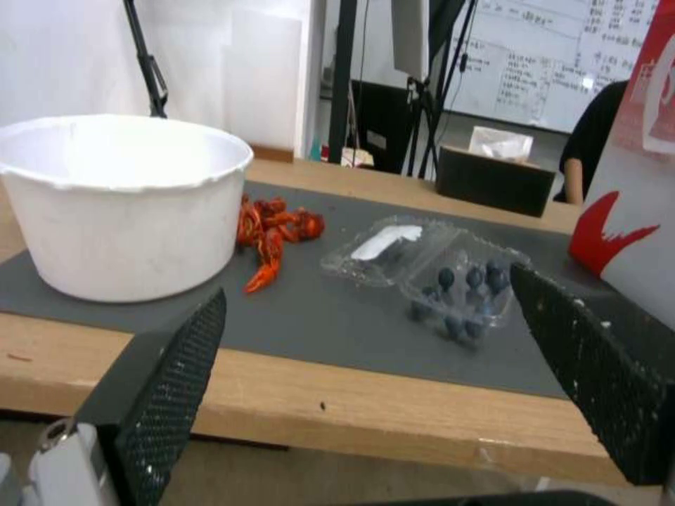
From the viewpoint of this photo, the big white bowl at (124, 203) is 25.7 cm away.
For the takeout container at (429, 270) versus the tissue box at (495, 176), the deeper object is the tissue box.
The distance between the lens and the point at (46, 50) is 74.8 cm.
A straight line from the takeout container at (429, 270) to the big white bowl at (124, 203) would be 31.9 cm long.
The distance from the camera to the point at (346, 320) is 33.3 cm.
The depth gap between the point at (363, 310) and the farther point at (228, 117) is 43.7 cm.
